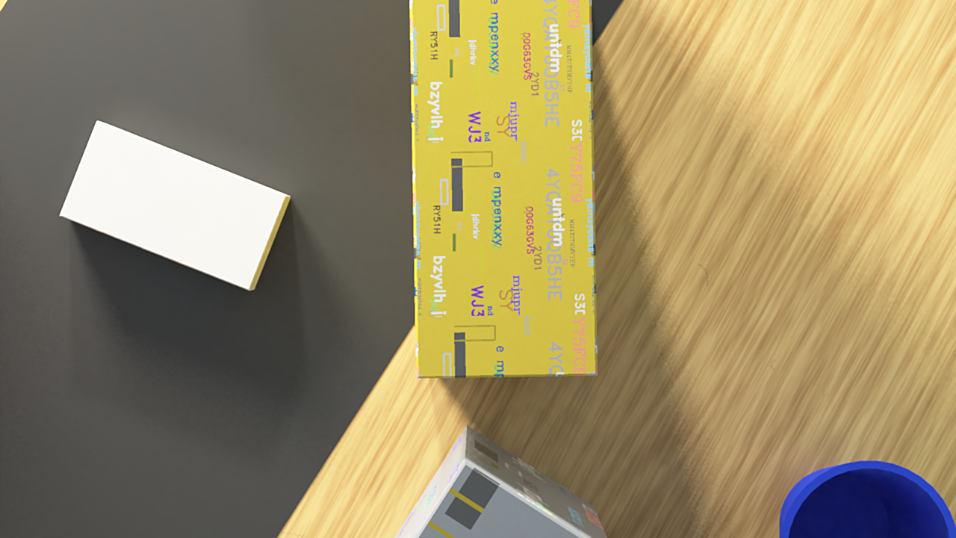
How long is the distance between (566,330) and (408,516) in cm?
22.6

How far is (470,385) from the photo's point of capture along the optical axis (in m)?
1.31

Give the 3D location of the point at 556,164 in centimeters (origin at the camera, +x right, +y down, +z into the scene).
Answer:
(2.7, -3.6, 110.8)

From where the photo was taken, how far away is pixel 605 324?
131.4 centimetres

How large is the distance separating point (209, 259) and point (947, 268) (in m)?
0.30

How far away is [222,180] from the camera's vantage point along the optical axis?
1.28m

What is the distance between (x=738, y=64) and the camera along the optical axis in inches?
51.70

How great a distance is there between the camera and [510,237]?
1.11 meters

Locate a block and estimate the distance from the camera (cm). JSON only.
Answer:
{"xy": [175, 206], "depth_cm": 128.3}

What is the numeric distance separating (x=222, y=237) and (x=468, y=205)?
0.20 metres

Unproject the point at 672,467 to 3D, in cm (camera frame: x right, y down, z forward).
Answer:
(7.9, 8.0, 131.5)

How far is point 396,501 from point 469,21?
0.28 metres

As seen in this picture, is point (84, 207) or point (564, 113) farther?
point (84, 207)

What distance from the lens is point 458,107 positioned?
43.63 inches

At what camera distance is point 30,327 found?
4.310 feet

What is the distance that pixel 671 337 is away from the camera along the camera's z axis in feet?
4.31

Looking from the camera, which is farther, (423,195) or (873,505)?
(873,505)
